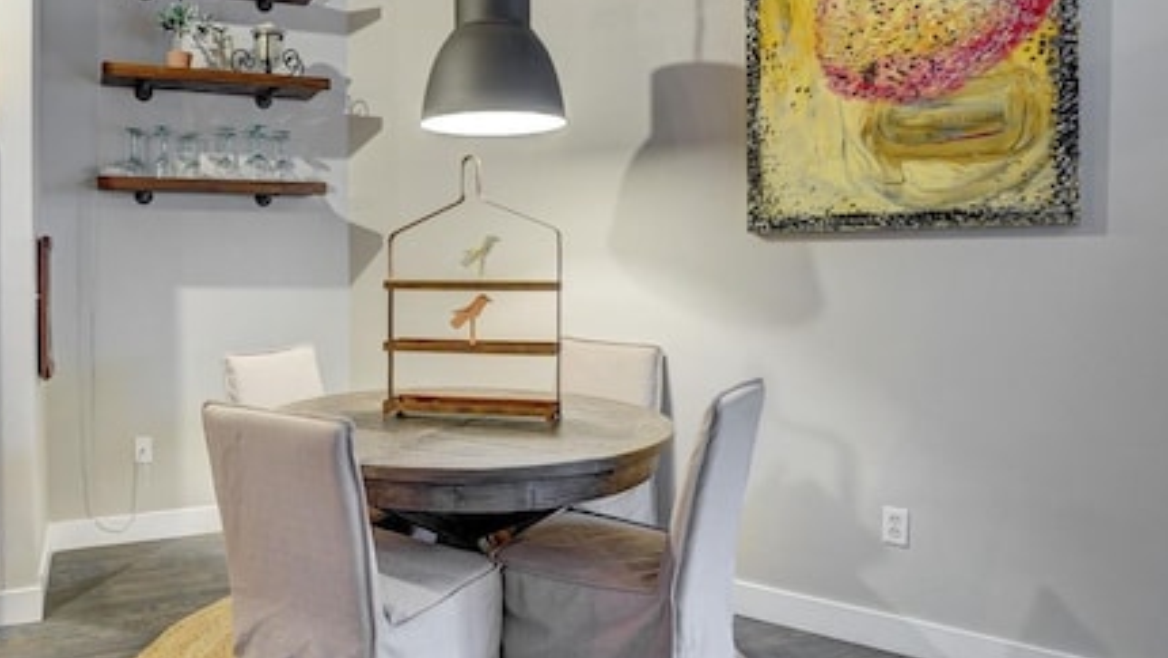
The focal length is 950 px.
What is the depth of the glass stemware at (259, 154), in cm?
425.0
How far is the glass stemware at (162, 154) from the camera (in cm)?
409.2
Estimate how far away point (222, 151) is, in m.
4.21
